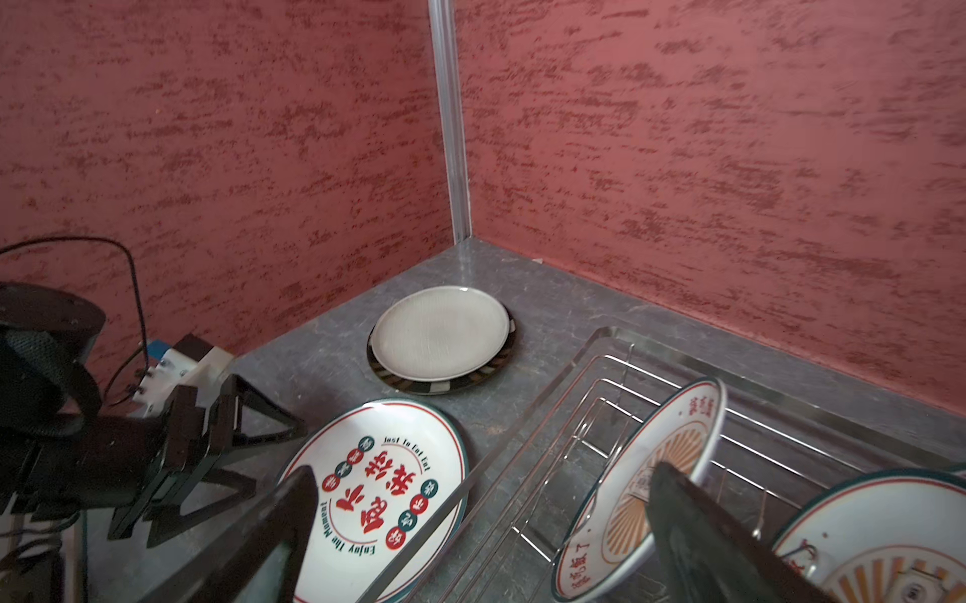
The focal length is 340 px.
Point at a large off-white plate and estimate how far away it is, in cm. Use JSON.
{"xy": [440, 331], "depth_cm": 53.4}
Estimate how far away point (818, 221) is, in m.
0.407
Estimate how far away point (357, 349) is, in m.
0.538
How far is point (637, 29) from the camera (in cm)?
45.3
